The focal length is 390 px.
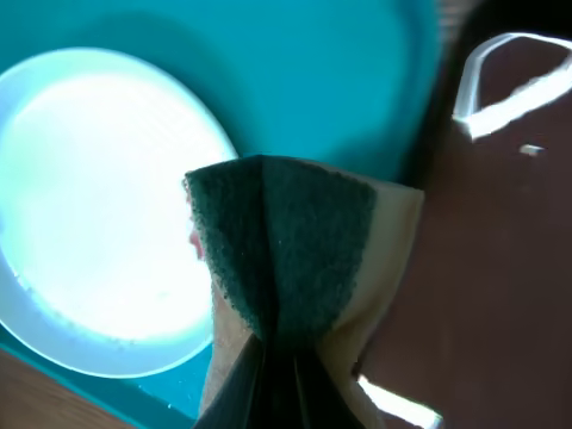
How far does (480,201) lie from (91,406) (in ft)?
0.99

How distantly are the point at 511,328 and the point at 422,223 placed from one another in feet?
0.20

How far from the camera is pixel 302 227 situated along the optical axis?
0.285 feet

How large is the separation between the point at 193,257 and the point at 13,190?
134mm

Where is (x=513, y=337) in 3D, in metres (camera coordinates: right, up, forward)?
(0.105, -0.057, 0.180)

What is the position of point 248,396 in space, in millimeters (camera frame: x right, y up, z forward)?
(-6, -31, 65)

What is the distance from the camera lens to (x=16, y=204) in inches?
9.91

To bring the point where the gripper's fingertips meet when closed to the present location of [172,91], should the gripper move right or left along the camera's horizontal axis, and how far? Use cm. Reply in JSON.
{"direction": "left", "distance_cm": 6.0}

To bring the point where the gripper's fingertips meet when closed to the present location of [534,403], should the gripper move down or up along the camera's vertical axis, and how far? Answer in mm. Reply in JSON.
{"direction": "down", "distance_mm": 54}

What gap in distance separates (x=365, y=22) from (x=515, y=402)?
19.4 cm

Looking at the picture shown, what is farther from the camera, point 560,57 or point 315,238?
point 560,57

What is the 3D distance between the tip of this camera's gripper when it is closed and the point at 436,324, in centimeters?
12.3

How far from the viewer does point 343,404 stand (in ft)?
0.20

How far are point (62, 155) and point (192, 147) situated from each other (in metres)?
0.09

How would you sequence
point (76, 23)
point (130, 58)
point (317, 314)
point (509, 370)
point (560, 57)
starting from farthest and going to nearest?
point (76, 23)
point (130, 58)
point (509, 370)
point (560, 57)
point (317, 314)

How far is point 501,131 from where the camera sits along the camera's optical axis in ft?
0.55

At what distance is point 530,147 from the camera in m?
0.17

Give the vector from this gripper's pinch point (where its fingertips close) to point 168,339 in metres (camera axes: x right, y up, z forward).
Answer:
(-0.072, -0.044, 0.146)

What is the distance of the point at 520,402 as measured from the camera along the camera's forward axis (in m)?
0.18

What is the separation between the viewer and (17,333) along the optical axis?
24.9 centimetres

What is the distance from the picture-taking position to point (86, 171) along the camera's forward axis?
0.784 ft

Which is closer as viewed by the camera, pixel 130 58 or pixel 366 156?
pixel 366 156

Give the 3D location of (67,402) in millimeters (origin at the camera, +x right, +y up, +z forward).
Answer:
(-171, -147, 296)

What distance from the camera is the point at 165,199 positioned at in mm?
227

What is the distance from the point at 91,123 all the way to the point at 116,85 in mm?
30

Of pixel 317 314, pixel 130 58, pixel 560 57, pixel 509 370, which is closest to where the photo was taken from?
pixel 317 314

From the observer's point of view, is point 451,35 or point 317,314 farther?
point 451,35
